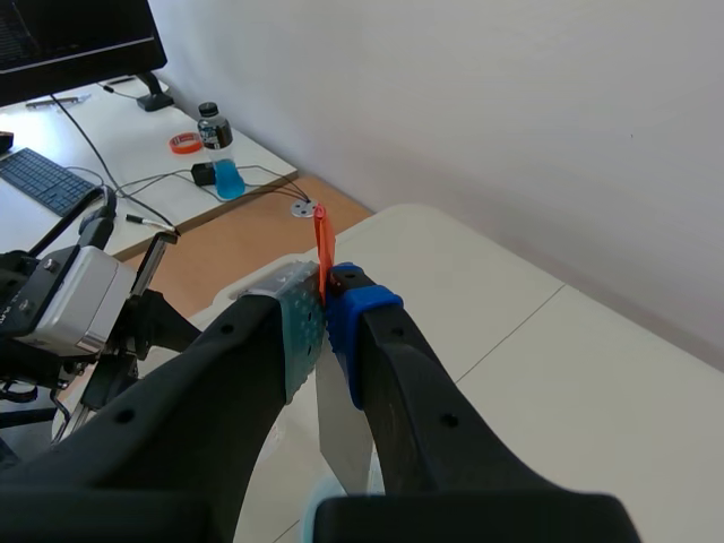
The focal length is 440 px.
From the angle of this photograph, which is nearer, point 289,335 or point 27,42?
point 289,335

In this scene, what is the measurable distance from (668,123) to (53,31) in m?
1.343

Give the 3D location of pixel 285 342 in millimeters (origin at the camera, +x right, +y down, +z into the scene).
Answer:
(-20, 17, 106)

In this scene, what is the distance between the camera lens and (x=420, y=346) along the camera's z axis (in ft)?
0.289

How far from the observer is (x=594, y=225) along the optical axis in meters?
0.632

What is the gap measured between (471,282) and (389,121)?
422 mm

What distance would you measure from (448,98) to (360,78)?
215mm

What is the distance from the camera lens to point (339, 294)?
11.3 cm

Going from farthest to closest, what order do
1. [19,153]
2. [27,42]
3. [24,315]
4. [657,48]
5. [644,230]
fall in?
[19,153]
[27,42]
[644,230]
[657,48]
[24,315]

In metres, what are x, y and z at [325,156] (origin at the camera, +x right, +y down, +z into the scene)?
(-0.105, -0.273, 1.071)

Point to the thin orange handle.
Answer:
(321, 244)

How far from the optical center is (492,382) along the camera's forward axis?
458 millimetres

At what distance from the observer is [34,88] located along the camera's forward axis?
3.673 feet

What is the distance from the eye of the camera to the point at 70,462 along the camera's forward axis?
0.181 ft

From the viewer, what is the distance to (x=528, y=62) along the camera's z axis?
0.589 metres

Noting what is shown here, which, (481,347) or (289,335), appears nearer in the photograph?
(289,335)

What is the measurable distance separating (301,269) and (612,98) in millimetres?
557

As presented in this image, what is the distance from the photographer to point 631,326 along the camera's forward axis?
50.3cm
